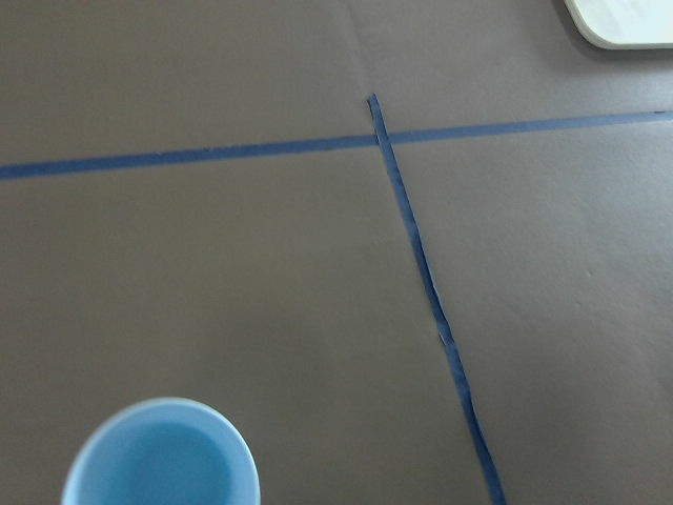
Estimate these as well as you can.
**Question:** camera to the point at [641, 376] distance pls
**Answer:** It's about 37.2 cm away.

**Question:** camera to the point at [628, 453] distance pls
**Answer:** It's about 34.7 cm away.

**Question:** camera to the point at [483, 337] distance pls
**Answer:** It's about 34.9 cm away.

